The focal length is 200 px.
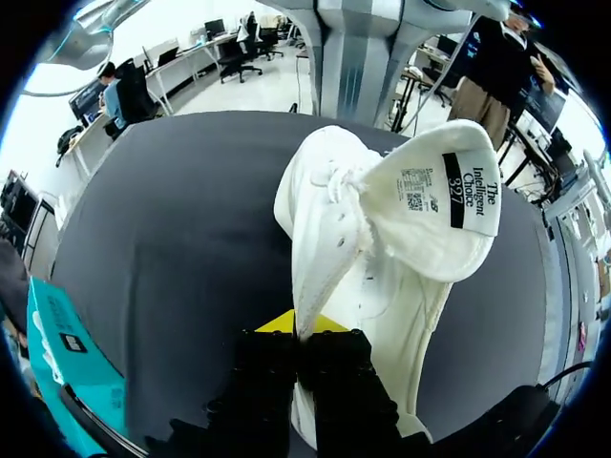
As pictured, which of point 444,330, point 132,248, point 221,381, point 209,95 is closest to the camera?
point 221,381

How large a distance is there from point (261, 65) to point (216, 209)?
3.93m

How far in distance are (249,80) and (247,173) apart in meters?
2.98

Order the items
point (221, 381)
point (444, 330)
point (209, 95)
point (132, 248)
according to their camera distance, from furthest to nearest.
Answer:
point (209, 95) → point (132, 248) → point (444, 330) → point (221, 381)

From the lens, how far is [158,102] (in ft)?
6.21

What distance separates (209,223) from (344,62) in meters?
0.62

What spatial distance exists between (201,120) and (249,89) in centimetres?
233.9

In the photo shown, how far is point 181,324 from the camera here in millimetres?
226

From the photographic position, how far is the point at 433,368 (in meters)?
0.19

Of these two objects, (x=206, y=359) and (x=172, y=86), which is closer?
(x=206, y=359)

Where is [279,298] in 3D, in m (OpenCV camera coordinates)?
(-0.032, 0.082, 0.246)

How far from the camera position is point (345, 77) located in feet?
1.69

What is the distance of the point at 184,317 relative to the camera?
0.760 ft

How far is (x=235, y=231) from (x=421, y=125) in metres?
2.27

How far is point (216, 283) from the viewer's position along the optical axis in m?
0.26

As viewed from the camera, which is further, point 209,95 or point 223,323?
point 209,95

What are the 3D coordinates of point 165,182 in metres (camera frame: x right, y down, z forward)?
(-0.295, -0.109, 0.347)

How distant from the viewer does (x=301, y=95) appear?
1928 mm

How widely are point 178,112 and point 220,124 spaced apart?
101.65 inches

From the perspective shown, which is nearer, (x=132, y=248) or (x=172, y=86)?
(x=132, y=248)

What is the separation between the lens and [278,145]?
37.5 centimetres

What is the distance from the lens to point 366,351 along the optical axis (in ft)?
0.24

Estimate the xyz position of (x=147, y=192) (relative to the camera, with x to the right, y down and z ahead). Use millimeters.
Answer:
(-345, -92, 339)
